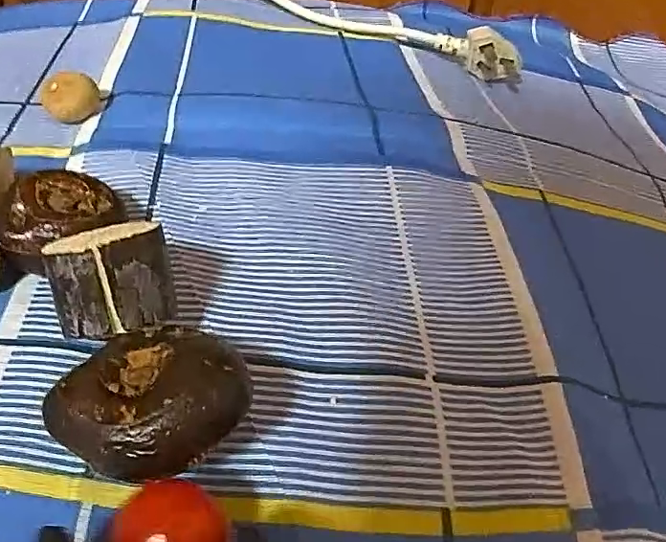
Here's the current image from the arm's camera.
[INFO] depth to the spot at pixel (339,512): 138mm
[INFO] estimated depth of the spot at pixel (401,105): 300mm
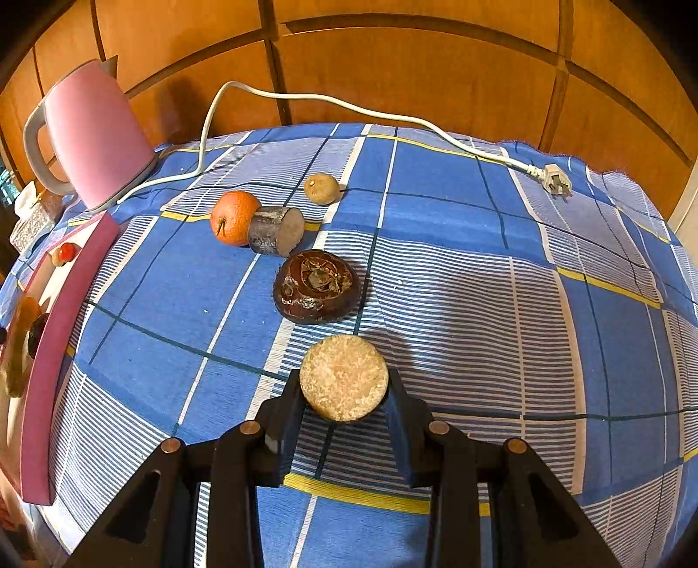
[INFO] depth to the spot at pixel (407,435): 74mm
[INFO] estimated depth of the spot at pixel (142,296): 159mm
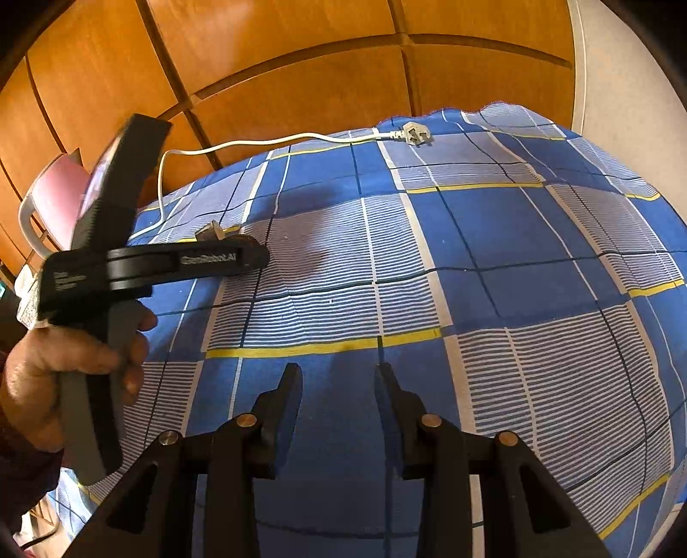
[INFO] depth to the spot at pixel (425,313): 157mm
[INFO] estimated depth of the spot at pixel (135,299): 107mm
